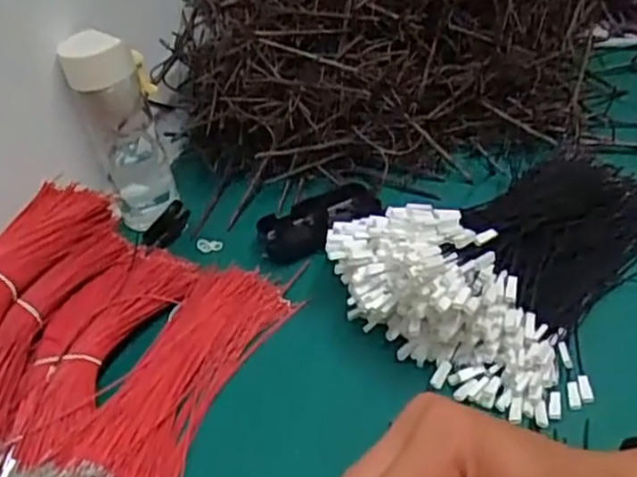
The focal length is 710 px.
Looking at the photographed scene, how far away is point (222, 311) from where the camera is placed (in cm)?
57.9

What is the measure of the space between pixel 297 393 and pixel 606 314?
0.240 metres

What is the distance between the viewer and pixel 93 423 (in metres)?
0.491

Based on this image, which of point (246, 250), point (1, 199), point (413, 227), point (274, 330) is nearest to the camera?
point (413, 227)

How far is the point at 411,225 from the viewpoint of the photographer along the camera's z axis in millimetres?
494

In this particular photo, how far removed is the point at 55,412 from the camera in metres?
0.492

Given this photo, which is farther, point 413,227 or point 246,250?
point 246,250

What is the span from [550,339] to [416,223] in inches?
4.92

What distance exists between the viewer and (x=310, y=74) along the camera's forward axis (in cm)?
67.0

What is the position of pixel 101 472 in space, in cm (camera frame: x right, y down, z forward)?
(-13.7, 14.8, 45.0)

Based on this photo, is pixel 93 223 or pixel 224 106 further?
pixel 224 106

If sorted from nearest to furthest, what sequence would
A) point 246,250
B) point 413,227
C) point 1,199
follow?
point 413,227 → point 246,250 → point 1,199

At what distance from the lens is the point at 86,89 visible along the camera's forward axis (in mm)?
617

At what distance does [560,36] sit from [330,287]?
0.410 m

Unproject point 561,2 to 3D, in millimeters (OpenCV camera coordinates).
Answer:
(268, -261, 775)

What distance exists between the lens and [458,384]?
0.494 metres

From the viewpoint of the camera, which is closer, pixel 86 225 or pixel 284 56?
pixel 86 225

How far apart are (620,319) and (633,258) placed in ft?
0.198

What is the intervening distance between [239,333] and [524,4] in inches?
18.37

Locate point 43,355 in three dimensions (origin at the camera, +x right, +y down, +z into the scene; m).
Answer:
(-0.209, 0.089, 0.539)

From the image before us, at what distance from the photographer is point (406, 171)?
70.2cm

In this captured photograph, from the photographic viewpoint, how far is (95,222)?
60.0cm

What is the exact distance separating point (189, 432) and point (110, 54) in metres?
0.319
